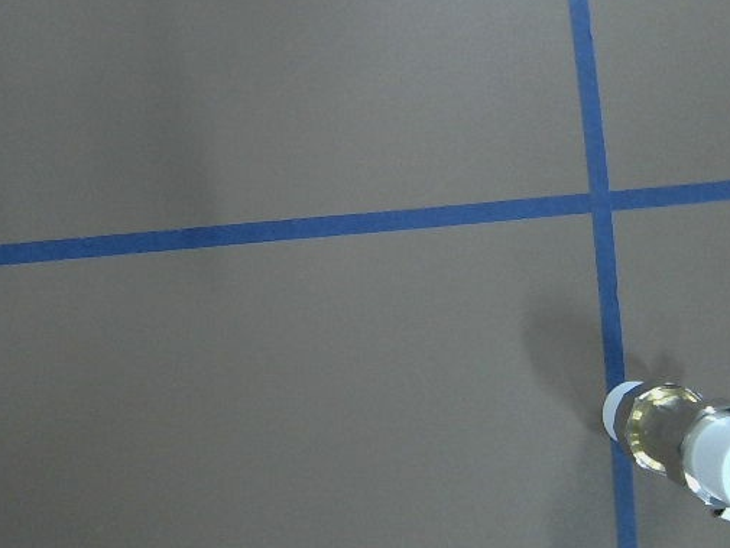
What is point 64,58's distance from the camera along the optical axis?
318 millimetres

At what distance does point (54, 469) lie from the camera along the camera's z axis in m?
0.323

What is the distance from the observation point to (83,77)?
319 millimetres

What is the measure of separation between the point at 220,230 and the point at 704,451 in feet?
0.747

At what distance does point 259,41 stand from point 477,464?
0.775 feet

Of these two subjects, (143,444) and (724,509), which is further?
(143,444)

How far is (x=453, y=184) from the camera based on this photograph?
0.335 meters

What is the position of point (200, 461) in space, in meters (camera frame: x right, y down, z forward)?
(-0.081, 0.093, 0.329)

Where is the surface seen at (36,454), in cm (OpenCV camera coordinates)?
(-16.0, 8.8, 32.2)

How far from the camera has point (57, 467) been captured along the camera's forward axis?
323 millimetres

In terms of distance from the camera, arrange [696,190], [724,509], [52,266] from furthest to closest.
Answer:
[696,190] → [52,266] → [724,509]

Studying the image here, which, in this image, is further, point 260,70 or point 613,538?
point 613,538

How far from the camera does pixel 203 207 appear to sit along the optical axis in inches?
12.81

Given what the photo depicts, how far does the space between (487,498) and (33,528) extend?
225 mm

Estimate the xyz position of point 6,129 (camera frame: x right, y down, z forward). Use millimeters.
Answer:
(-174, -70, 317)

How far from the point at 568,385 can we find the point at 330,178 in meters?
0.158

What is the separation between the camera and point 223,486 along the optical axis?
330 millimetres

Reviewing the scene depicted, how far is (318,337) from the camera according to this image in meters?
0.332

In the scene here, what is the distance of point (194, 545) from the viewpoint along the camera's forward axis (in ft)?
1.082

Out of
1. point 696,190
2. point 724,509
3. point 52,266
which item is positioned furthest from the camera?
point 696,190

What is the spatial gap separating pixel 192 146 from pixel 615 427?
24.5 cm

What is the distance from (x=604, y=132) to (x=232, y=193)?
0.188 metres

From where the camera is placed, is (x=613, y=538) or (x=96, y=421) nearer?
(x=96, y=421)
